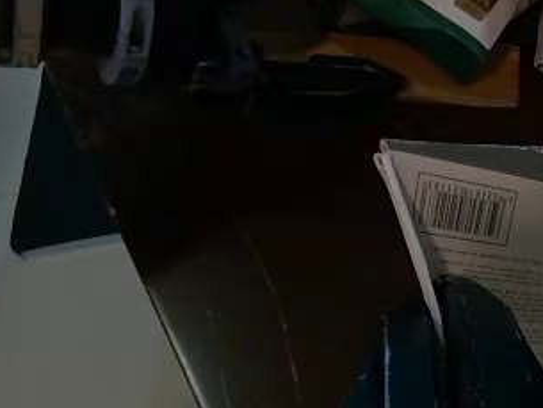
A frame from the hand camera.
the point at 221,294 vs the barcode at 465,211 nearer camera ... The barcode at 465,211
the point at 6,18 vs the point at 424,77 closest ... The point at 6,18
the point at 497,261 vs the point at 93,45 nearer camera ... The point at 497,261
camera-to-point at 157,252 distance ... 0.292 metres
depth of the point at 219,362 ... 0.250 metres
